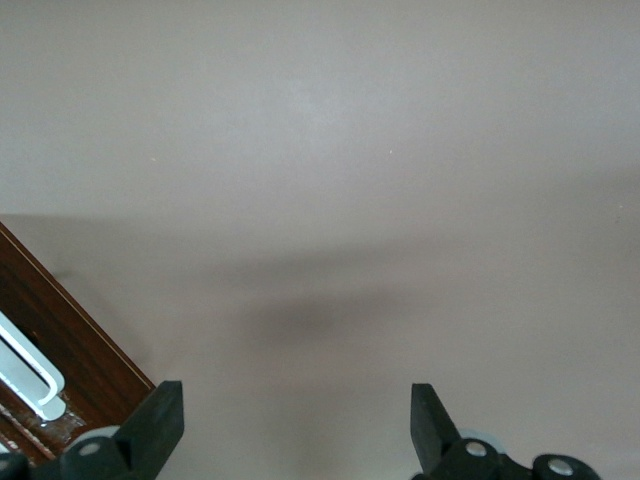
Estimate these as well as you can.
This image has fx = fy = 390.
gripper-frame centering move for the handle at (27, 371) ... left: 32cm / down: 14cm
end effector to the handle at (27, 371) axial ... 26cm
